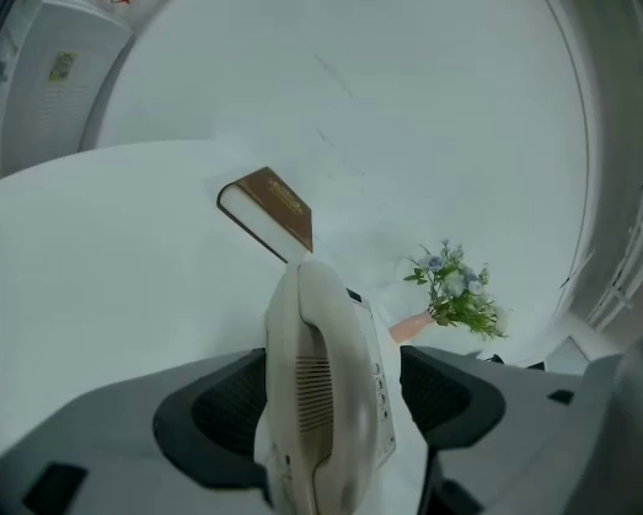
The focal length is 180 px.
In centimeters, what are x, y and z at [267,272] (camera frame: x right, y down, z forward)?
(-7.5, 2.0, 25.4)

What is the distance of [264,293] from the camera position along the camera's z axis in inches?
8.84

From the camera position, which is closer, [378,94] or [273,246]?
[273,246]

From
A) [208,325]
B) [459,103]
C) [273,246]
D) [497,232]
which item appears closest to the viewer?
[208,325]

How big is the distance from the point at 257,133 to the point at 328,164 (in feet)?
0.592

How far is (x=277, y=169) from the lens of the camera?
41.6 cm

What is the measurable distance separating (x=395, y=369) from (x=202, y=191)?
1.708ft

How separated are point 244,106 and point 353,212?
0.370 m

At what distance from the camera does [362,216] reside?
1.617 feet

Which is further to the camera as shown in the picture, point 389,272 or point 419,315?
point 389,272

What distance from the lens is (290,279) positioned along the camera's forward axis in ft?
0.538

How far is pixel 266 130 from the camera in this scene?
1.205 feet

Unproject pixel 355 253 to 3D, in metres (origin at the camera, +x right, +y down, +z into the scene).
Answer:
(0.104, -0.011, 0.554)

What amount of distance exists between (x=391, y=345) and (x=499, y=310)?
12.22 inches

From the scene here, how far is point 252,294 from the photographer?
0.206 metres

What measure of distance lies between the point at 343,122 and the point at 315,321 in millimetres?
429

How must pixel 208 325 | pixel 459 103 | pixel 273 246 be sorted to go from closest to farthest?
pixel 208 325 < pixel 273 246 < pixel 459 103

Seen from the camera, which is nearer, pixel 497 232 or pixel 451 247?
pixel 451 247

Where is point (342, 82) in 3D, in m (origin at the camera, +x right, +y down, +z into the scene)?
(0.040, -0.387, 0.319)

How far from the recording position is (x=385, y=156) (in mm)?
410

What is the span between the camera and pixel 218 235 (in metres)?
0.218

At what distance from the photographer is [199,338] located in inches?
5.02

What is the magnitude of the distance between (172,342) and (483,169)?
75.7cm
